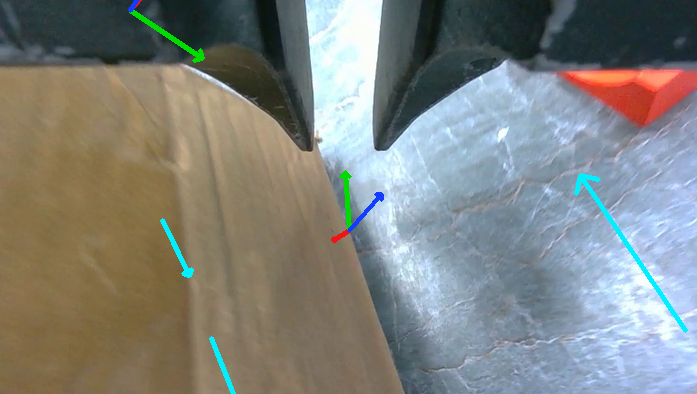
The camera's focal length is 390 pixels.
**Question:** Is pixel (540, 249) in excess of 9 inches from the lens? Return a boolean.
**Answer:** false

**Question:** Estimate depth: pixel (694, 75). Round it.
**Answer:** From the lens, pixel (694, 75) is about 5 inches away.

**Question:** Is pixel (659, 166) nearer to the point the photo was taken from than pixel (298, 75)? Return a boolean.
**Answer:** false

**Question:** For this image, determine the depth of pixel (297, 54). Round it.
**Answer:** From where the picture was taken, pixel (297, 54) is about 4 inches away.

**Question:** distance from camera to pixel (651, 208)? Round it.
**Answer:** Pixel (651, 208) lies at roughly 5 inches from the camera.

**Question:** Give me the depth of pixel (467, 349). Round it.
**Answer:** The camera is separated from pixel (467, 349) by 6 inches.

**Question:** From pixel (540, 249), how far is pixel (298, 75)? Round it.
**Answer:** Measured point to point, pixel (540, 249) and pixel (298, 75) are 4 inches apart.

